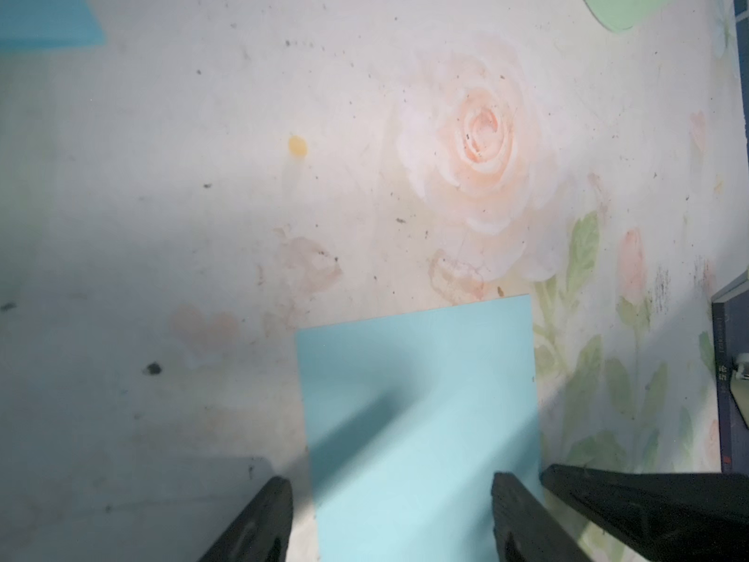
**Where does the paper @ 418,387 sit relative to the end effector, in its frame, along all three axes (m)? Use signs: + is right and up and forward.**
(0.011, 0.004, 0.033)

**Tell me the along-axis distance from the gripper's tips to the dark book @ 740,303. In m, please.**
0.220

**Do we move right or left to line up with the dark book @ 740,303?**
right

